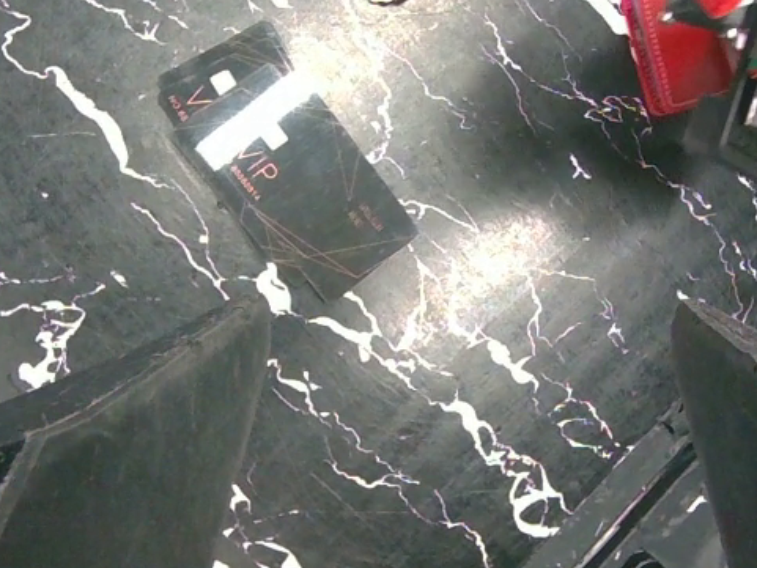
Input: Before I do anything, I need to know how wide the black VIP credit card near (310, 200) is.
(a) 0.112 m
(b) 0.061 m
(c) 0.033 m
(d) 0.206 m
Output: b
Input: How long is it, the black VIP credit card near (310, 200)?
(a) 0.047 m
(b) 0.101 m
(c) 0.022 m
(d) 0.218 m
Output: b
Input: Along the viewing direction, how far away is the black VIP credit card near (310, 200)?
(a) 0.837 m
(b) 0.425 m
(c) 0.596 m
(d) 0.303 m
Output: d
